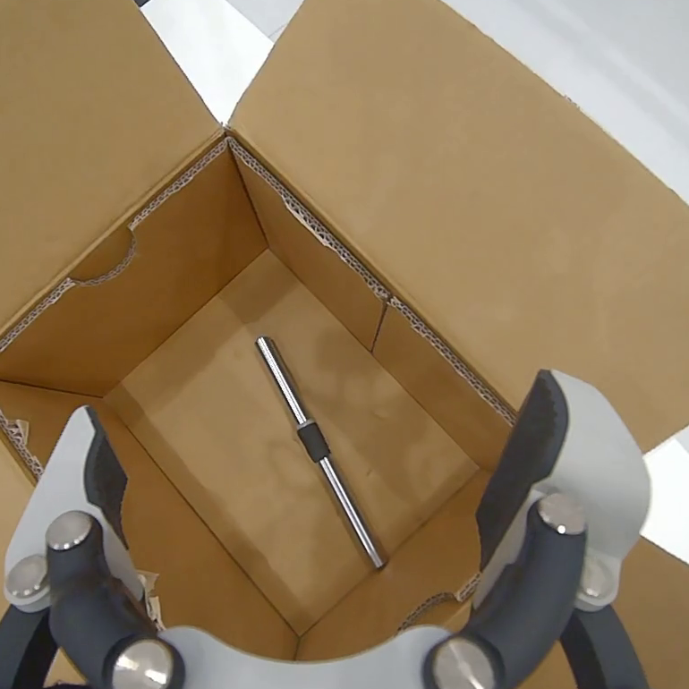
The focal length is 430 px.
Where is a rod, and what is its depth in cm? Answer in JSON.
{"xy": [308, 429], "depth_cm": 37.3}
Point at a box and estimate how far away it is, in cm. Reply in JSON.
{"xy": [431, 232], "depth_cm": 22.6}
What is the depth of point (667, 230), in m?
0.183
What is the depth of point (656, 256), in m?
0.187
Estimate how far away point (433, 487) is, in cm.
37.6
